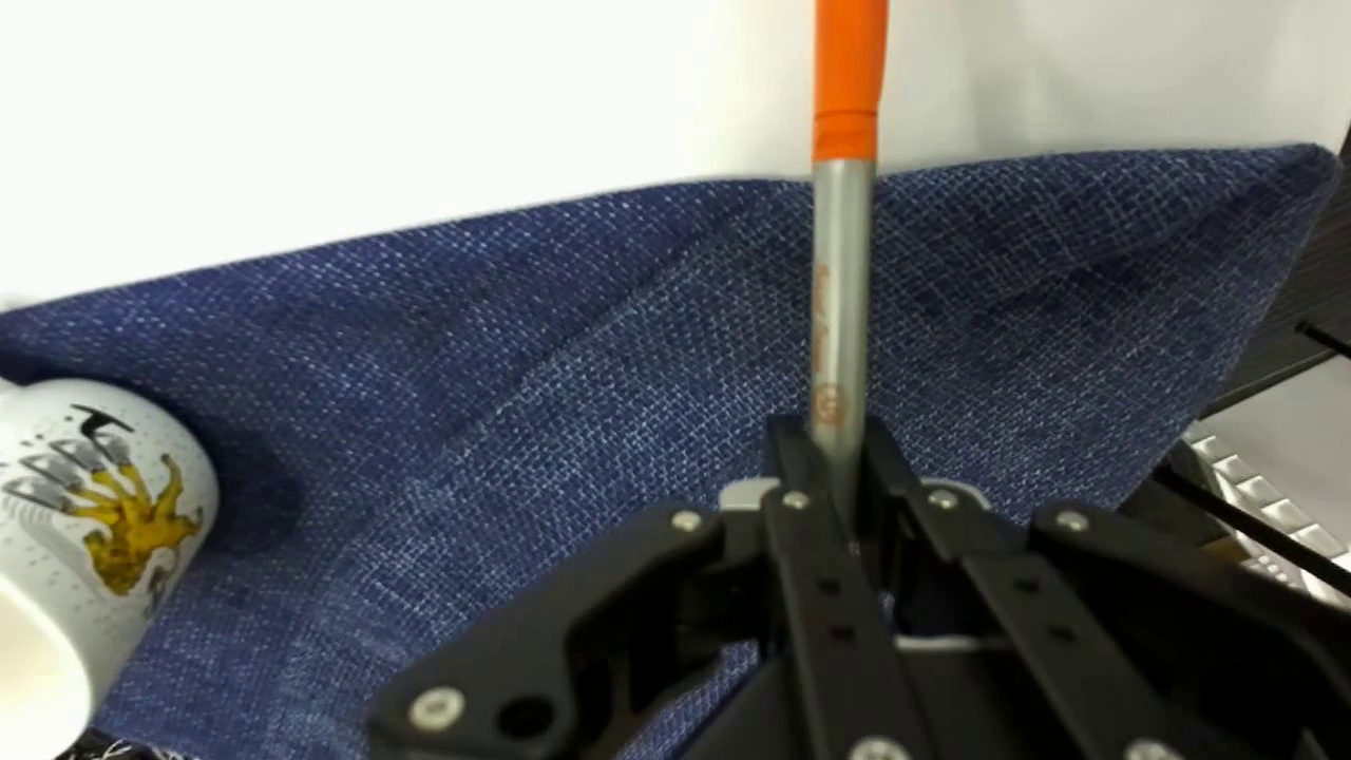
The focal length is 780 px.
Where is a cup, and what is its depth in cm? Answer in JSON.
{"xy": [110, 497], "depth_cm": 21.5}
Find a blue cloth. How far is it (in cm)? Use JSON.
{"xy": [452, 386], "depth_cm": 24.3}
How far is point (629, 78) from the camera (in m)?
0.210
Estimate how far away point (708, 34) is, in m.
0.207
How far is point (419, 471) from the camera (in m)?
0.258
